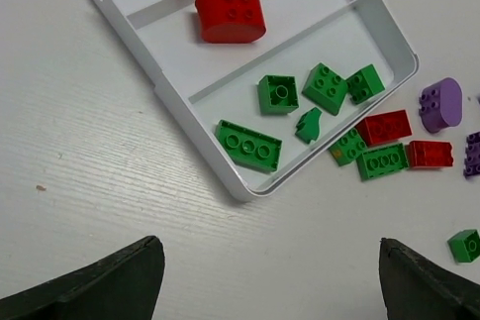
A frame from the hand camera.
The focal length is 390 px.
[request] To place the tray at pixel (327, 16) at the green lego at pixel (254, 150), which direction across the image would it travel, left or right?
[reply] left
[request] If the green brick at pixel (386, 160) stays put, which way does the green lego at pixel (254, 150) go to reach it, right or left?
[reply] right
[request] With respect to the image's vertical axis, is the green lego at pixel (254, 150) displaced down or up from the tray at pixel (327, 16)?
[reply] down
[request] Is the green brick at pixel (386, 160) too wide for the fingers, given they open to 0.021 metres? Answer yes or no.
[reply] Yes.
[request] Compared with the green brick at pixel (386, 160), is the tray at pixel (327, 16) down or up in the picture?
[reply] up
